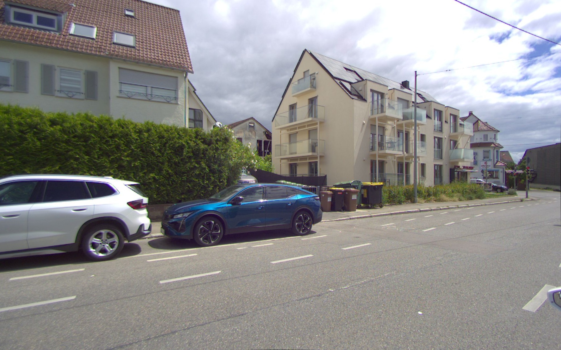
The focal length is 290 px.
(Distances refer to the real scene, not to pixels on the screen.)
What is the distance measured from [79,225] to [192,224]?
7.10 feet

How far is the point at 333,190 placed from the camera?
533 inches

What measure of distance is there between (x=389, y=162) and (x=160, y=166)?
20.0 metres

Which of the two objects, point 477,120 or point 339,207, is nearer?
point 339,207

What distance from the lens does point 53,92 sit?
48.1 ft

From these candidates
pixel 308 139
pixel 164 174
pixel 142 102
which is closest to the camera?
pixel 164 174

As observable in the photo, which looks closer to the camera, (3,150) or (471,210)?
(3,150)

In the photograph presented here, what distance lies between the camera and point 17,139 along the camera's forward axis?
7.89m

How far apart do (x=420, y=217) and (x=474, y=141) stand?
50.4 m

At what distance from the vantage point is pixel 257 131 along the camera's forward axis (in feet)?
133

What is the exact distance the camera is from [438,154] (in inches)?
1211

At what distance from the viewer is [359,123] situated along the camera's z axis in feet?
73.4

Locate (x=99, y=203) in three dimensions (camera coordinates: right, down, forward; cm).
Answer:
(-359, 50, 563)

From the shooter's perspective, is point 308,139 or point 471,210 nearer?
point 471,210

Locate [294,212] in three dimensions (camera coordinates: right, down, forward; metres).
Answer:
(0.36, 0.99, 8.35)

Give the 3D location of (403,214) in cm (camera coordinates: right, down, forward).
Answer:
(531, 160, 1265)

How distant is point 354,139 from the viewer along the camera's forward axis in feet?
72.4

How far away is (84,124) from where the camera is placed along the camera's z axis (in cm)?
864

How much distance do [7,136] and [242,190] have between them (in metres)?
6.48

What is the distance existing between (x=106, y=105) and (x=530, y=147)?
77022mm

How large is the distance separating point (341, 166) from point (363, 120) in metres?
3.94

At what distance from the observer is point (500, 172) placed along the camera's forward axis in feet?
167

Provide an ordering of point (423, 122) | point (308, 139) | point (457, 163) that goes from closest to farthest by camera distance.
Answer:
point (308, 139) < point (423, 122) < point (457, 163)
